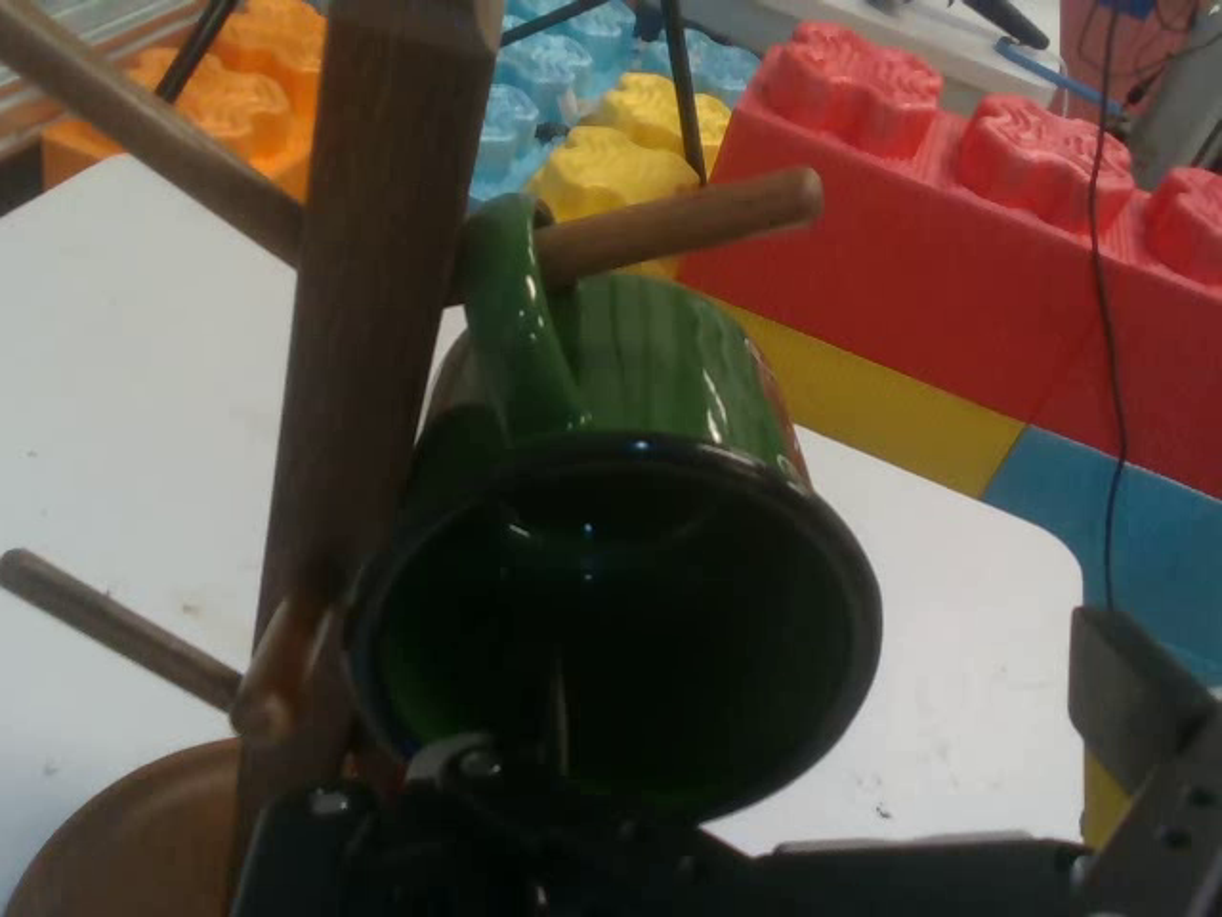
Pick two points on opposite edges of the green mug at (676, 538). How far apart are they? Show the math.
Physical size ~ 8.2 cm
Endpoints: (415, 462), (878, 597)
Size in the image = sqrt((878 - 415)**2 + (597 - 462)**2) = 482 px
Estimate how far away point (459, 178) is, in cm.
17.0
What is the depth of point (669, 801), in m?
0.213
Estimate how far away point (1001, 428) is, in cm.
91.0
